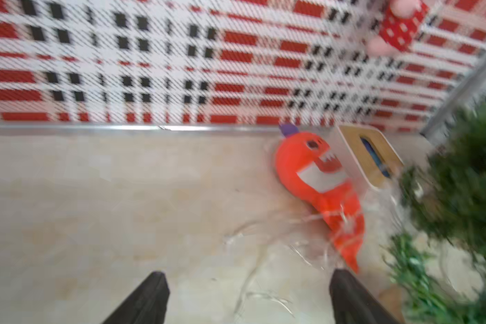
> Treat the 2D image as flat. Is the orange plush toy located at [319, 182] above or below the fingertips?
In the 2D image, the orange plush toy located at [319, 182] is above the fingertips.
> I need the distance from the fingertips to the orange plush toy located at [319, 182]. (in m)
The gap from the gripper tips to the orange plush toy located at [319, 182] is around 0.295 metres.
